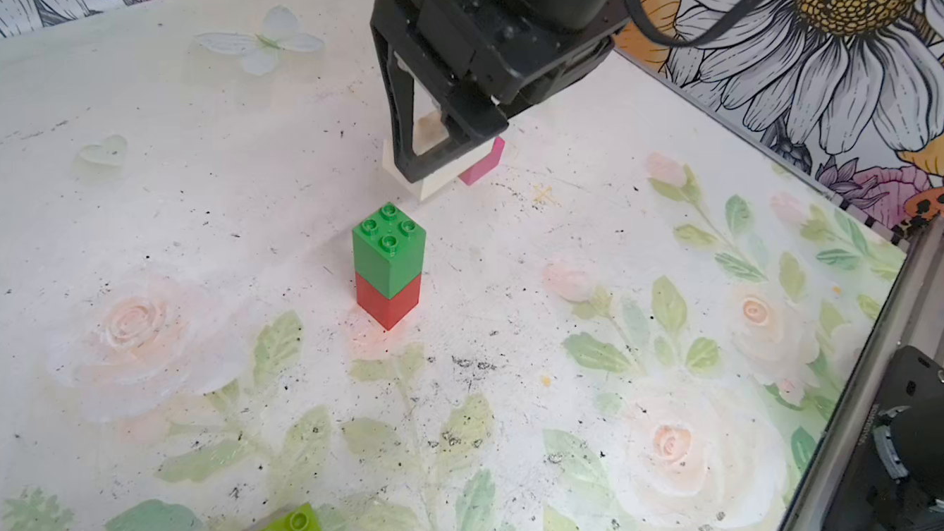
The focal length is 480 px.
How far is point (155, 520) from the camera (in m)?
0.252
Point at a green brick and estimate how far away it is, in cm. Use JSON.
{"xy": [390, 238], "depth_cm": 27.9}
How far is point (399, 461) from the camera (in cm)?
28.8
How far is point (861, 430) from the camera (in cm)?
35.1
